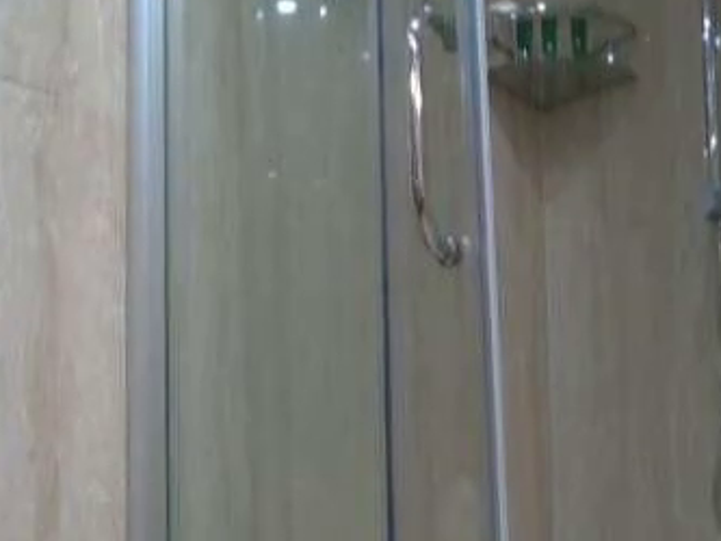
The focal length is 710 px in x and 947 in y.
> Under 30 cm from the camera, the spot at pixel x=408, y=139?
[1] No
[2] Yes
[1] No
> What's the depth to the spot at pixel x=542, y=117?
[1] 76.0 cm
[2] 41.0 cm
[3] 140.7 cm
[3] 140.7 cm
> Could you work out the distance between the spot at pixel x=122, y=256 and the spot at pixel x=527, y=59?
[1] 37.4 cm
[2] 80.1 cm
[2] 80.1 cm
